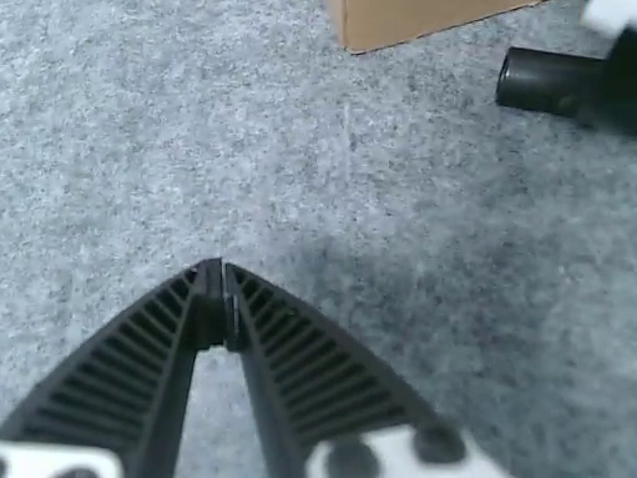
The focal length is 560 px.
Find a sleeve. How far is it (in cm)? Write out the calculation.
Pixel: (540, 82)
Edge pixels: (542, 113), (554, 53)
Size in the image = sqrt((554 - 542)^2 + (113 - 53)^2) = 61 px
Physical size ≈ 1.8 cm
Distance from the camera = focal length * physical size / size in the image = 560 * 1.8 / 61 = 16.5 cm
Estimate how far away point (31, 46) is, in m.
0.229
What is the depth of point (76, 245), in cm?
18.9
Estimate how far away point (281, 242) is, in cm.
17.7
